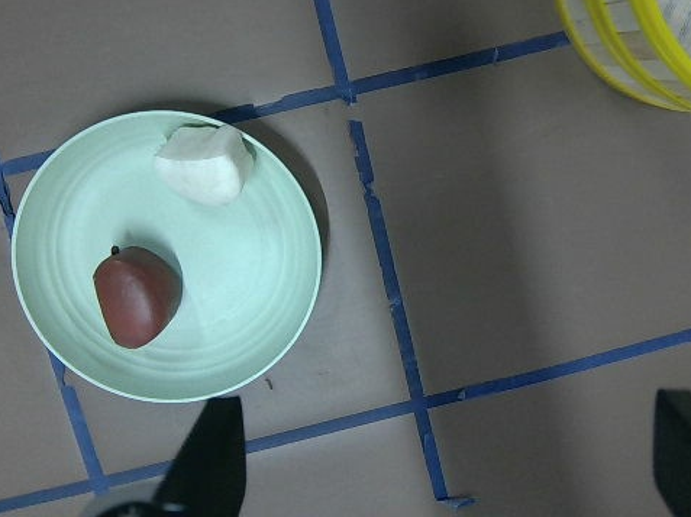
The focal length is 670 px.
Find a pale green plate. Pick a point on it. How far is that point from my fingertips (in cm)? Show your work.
Where the fingertips would meet: pixel (444, 413), depth ≈ 16.0 cm
Pale green plate: pixel (245, 255), depth ≈ 46.5 cm
Forward = object depth − fingertip depth = 46.5 − 16.0 = 30.5 cm
Right of the fingertips ≈ -11.4 cm
Down from the fingertips ≈ 0.0 cm
Total distance = √(forward² + right² + down²) = √(30.5² + (-11.4)² + 0.0²) = 32.6 cm
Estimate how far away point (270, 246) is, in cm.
46.3
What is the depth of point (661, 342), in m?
0.505
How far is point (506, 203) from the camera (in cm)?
47.9
